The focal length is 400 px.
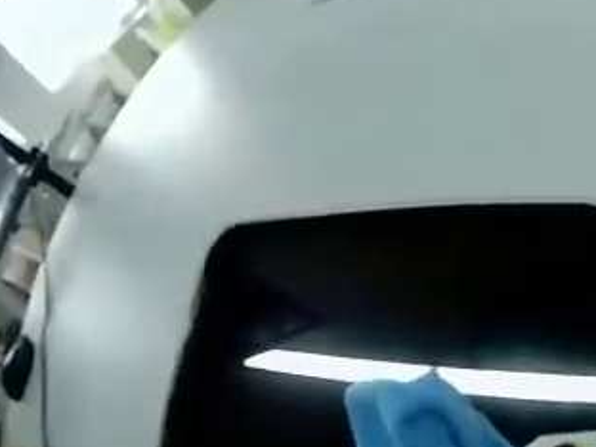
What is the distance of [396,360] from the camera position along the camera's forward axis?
147 mm

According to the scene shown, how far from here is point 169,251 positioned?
30.7 cm

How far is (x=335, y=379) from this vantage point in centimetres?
15.9

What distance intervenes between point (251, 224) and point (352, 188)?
67mm

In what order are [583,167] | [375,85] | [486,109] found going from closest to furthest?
[583,167] → [486,109] → [375,85]

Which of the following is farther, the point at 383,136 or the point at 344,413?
the point at 383,136

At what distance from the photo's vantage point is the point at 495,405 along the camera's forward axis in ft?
0.377

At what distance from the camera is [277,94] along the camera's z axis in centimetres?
34.1

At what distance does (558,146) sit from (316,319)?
14.1 centimetres

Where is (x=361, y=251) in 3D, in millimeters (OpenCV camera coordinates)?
(30, 13, 186)

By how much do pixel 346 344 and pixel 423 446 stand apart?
0.232 ft

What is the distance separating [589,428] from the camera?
0.299 ft

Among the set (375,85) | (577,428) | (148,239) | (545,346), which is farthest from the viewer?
(148,239)

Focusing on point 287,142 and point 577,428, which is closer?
point 577,428

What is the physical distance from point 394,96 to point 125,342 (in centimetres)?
26.1

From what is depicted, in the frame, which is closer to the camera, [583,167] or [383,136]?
[583,167]

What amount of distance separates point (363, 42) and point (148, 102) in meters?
0.440

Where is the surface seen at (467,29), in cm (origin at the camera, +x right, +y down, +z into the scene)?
(10.7, -14.8, 25.5)

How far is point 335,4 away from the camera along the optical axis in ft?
1.355

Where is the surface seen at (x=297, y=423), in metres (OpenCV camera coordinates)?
(-0.004, 0.084, 0.159)

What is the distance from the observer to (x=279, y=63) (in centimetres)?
38.1

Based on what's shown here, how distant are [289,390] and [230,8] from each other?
0.757 metres

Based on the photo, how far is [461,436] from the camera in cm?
9.3
